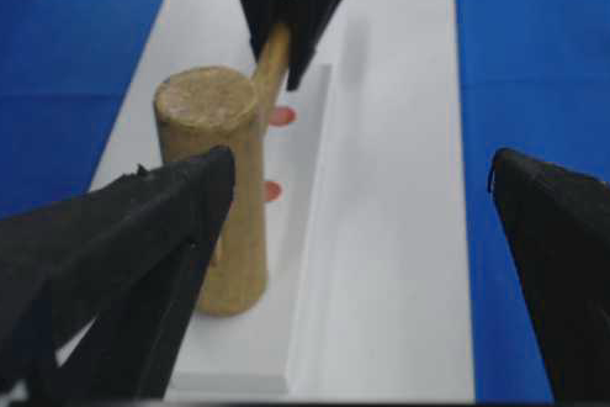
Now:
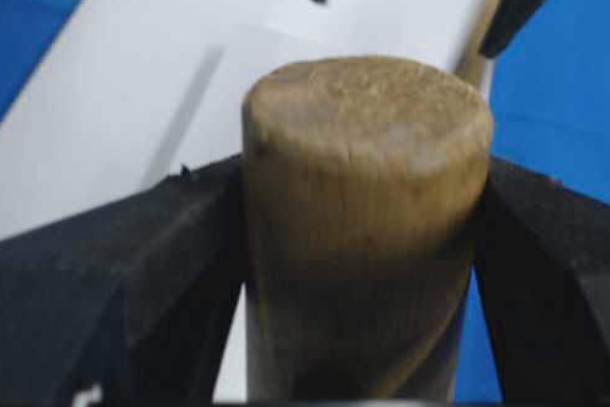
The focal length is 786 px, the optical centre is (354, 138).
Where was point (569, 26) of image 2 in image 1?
[517, 6]
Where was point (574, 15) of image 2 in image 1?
out of view
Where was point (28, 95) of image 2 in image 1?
[107, 158]
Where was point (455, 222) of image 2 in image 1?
moved
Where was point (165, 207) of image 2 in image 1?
on the gripper
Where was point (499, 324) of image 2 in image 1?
on the gripper
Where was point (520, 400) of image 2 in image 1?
on the gripper
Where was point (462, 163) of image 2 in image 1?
moved
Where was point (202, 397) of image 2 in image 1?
on the gripper
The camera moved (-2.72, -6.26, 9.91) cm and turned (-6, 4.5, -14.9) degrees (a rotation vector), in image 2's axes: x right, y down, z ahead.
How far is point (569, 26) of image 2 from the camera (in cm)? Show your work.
In image 1: (517, 6)
Lens distortion: small
Without the rotation = (517, 6) rotated by (6, -4.5, 14.9) degrees = (496, -38)
Parallax in x = 496 - 569 = -73 px
Pixels from centre = 496 - 354 = 142 px
Depth = (focal length × move right - pixels from centre × move ahead) / parallax = (786 × (-2.72) - 142 × 9.91) / (-73) = (-2137.92 - 1407.22) / (-73) = -3545.14 / (-73) = 48.6 cm
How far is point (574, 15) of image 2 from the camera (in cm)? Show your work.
In image 1: out of view, so can't triangulate
Estimated depth ≈ 49.6 cm
